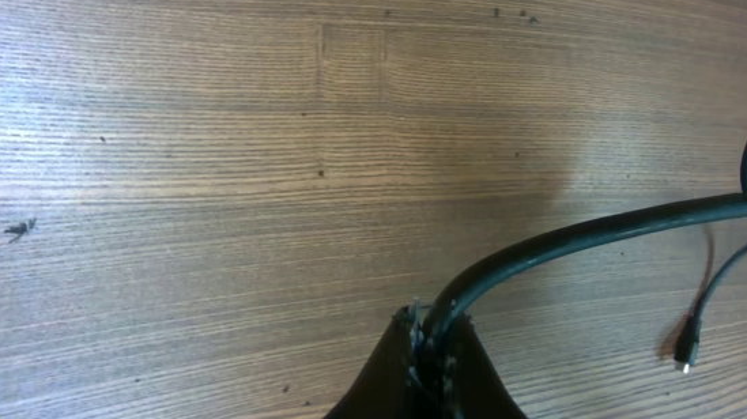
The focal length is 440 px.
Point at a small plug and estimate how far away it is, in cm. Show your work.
Location: (687, 339)
Opposite edges: (682, 371), (693, 316)
Span in the image = sqrt((693 - 682)^2 + (371 - 316)^2) = 56 px
Real span: about 4.7 cm
Depth = focal length * real span / span in the image = 440 * 4.7 / 56 = 36.9 cm
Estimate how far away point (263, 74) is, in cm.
23.9
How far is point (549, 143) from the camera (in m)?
0.304
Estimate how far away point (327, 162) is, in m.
0.253
